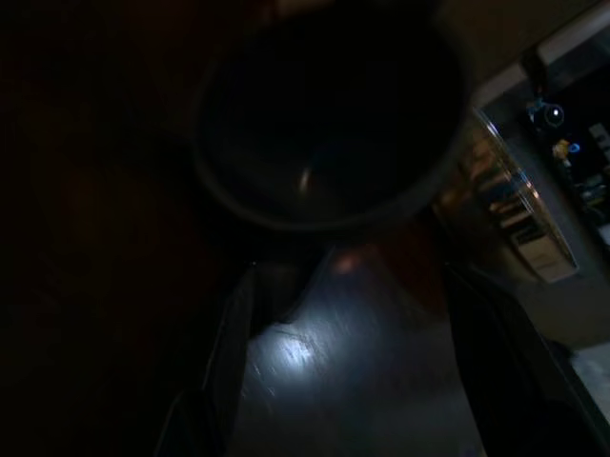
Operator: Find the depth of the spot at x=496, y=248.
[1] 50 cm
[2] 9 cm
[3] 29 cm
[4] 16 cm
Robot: [3] 29 cm
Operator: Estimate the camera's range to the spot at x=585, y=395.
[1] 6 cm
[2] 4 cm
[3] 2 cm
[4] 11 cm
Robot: [1] 6 cm
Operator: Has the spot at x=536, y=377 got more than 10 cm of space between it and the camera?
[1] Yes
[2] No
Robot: [2] No
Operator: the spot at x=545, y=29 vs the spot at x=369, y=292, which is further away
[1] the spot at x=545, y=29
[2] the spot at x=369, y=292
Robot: [1] the spot at x=545, y=29
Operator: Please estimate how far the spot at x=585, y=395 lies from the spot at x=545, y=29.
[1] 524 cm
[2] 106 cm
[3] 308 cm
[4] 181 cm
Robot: [2] 106 cm
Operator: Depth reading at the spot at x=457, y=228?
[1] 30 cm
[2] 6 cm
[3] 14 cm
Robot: [1] 30 cm
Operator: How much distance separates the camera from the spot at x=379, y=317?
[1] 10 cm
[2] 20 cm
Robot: [2] 20 cm
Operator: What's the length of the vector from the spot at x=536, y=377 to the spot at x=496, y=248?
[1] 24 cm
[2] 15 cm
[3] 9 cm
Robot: [1] 24 cm
